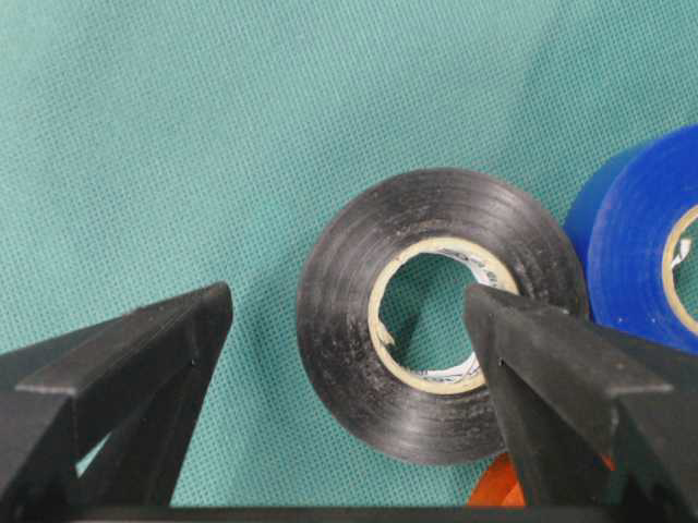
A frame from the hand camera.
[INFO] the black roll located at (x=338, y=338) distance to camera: 14.9 centimeters
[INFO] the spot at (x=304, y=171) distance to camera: 17.5 centimeters
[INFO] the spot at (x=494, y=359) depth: 13.4 centimeters
